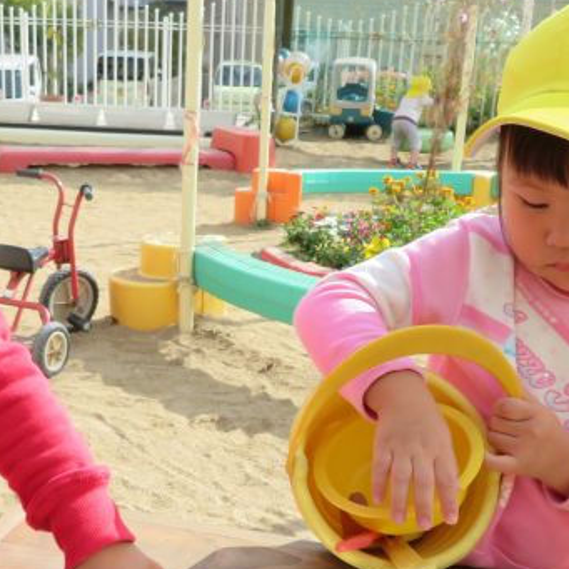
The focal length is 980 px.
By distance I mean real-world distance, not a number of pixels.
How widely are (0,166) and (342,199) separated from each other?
3.32m

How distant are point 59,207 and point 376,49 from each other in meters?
12.4

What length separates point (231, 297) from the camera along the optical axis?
4.52 m

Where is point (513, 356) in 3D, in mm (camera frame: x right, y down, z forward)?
(293, 94, 1290)

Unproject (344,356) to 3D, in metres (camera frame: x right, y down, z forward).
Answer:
(0.07, 0.08, 1.12)

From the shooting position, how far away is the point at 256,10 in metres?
15.4

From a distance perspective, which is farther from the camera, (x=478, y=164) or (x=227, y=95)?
(x=227, y=95)

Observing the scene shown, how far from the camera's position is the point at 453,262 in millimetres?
1313

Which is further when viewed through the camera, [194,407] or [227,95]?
[227,95]

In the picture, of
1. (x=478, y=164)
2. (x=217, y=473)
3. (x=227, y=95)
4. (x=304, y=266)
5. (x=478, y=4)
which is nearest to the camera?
(x=217, y=473)

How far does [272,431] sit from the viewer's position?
368 cm

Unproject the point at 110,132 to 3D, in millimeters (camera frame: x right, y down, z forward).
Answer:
(-2080, -1808, 11852)

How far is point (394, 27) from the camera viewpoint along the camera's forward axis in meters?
16.1

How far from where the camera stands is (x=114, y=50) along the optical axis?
1425cm

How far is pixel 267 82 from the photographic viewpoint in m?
6.36

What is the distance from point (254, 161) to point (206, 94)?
7.07 meters

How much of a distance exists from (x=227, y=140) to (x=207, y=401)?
734 centimetres

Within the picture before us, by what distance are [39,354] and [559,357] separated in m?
2.92

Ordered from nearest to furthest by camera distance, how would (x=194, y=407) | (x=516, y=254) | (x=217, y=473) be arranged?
(x=516, y=254), (x=217, y=473), (x=194, y=407)

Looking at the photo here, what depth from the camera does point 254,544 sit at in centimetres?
110

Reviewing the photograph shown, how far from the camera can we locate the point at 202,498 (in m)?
3.08

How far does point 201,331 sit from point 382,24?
12.3 meters

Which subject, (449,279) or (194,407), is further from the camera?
(194,407)
